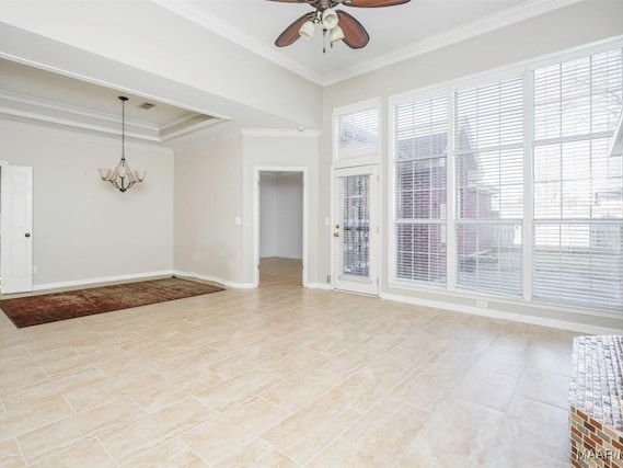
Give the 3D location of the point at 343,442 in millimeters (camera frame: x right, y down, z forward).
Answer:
(169, 1126, 1801)

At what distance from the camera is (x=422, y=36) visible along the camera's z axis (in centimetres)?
451

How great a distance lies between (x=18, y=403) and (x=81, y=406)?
437 millimetres

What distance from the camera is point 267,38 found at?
173 inches

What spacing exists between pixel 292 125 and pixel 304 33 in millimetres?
2429

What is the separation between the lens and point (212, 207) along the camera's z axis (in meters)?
6.45

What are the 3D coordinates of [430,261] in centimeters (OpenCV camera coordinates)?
(167, 38, 473)

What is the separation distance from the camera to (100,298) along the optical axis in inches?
196

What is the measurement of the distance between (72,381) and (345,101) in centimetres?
516

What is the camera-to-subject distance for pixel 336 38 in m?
3.20

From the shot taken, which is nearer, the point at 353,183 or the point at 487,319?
the point at 487,319

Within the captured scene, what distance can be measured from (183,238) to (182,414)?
5.68 m

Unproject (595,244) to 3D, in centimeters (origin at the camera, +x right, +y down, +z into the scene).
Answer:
(299, 11, 363)

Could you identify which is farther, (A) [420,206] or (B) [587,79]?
(A) [420,206]

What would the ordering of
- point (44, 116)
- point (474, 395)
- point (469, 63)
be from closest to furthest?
point (474, 395)
point (469, 63)
point (44, 116)

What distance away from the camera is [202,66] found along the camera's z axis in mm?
3885

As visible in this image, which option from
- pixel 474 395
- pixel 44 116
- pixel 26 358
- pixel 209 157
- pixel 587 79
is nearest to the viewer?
pixel 474 395

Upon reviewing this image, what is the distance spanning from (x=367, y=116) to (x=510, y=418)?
4.47 m

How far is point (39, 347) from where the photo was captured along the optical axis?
3.02 m

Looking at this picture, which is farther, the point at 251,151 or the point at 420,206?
the point at 251,151

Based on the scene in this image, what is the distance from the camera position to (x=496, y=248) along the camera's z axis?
4.24 metres

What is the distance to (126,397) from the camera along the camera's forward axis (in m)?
2.20

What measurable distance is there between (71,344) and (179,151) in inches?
203
